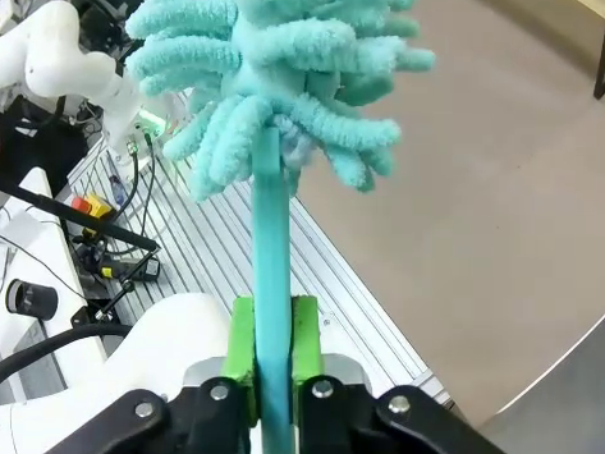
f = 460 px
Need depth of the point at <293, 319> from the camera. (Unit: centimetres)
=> 12.7 centimetres
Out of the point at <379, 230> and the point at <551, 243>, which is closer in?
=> the point at <551, 243>
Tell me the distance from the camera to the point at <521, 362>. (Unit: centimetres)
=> 51.4 centimetres
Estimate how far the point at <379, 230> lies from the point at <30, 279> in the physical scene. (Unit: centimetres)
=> 89.1 centimetres
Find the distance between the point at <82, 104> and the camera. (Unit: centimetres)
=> 247.0 centimetres
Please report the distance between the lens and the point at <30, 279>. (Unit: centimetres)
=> 102.8 centimetres
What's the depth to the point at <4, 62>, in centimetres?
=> 79.8 centimetres
